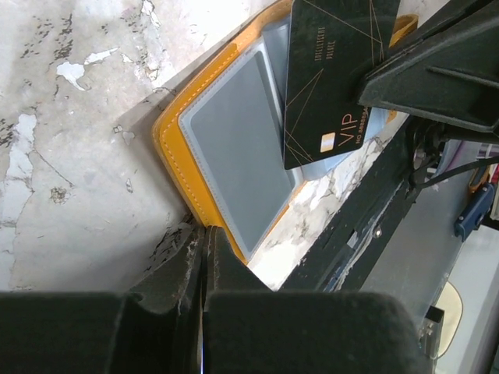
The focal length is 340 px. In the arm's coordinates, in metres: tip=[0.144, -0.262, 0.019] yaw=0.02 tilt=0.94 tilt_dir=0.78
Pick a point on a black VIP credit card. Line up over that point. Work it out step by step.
Black VIP credit card: pixel (340, 27)
Going straight down, the gripper lands at: (195, 228)
Error right in the picture ~ 0.062 m
Error up in the picture ~ 0.088 m
Picture right, in the arm's axes = (cos(yaw), sin(yaw)) = (cos(0.02), sin(0.02)) = (1.000, 0.020)
Picture up, in the arm's axes = (-sin(yaw), cos(yaw)) = (-0.020, 1.000)
Move = error right * picture right + error up * picture up = 0.062 * (1.000, 0.020) + 0.088 * (-0.020, 1.000) = (0.060, 0.089) m
New position = tip + move = (0.144, -0.262) + (0.060, 0.089) = (0.204, -0.173) m
Length of the move = sqrt(0.060**2 + 0.089**2) = 0.107 m
Lined up before moving (within 0.02 m)? 0.107 >= 0.02, so no
